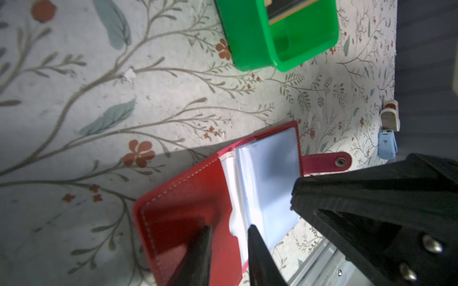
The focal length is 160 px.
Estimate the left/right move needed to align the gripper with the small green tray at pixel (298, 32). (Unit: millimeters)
It comes to 66 mm right.

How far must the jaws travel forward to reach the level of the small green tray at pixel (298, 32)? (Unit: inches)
4.5 in or so.

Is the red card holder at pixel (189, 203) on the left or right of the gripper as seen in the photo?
It's left for the red card holder at pixel (189, 203).

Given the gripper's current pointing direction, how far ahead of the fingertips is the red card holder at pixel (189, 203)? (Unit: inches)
The red card holder at pixel (189, 203) is 0.5 in ahead.

